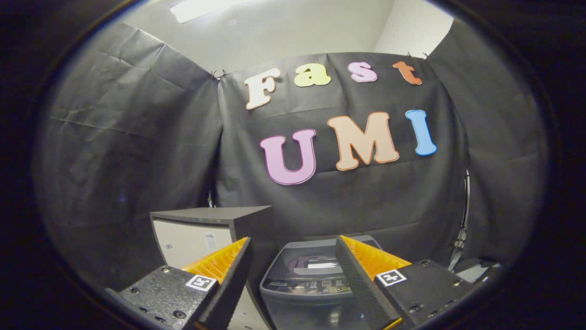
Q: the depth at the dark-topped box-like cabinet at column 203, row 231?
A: 14.5 inches
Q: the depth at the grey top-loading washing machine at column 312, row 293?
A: 11.4 inches
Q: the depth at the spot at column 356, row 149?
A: 30.8 inches
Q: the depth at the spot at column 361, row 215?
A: 29.2 inches
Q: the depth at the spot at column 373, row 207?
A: 29.0 inches
